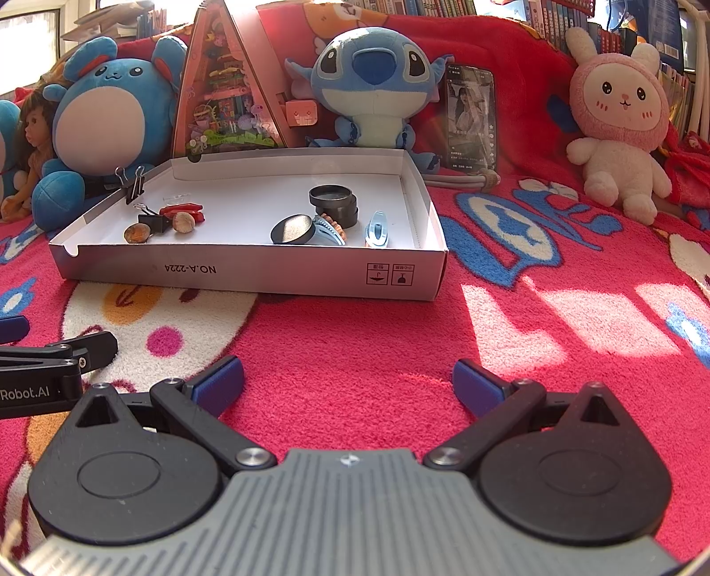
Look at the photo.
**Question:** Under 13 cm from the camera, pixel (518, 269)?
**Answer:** no

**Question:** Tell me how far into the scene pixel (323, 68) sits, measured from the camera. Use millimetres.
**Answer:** ~324 mm

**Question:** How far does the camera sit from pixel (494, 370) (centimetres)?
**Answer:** ~15.2 cm

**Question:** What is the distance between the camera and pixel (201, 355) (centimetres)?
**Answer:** ~15.7 cm

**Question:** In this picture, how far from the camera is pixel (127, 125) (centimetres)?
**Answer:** ~31.7 cm

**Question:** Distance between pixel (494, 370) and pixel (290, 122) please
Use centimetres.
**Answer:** ~36.2 cm

